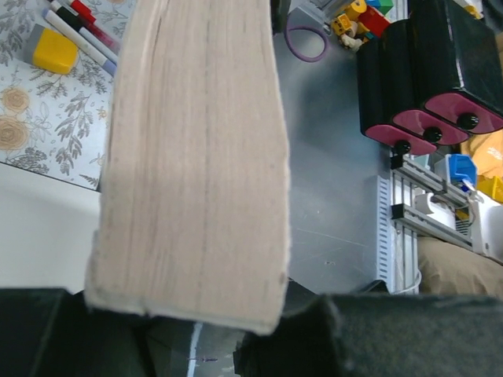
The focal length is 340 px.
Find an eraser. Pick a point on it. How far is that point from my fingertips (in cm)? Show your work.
Where the fingertips would meet: pixel (201, 234), depth ≈ 14.9 cm
Eraser: pixel (51, 51), depth ≈ 39.1 cm
Ahead = object depth - fingertip depth = 39.1 - 14.9 = 24.2 cm
Right of the fingertips ≈ -17.9 cm
Down from the fingertips ≈ -18.3 cm
Distance = √(ahead² + right² + down²) = √(24.2² + (-17.9)² + (-18.3)²) = 35.2 cm
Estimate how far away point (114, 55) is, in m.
0.442
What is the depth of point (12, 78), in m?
0.383
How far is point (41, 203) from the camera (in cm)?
36.3
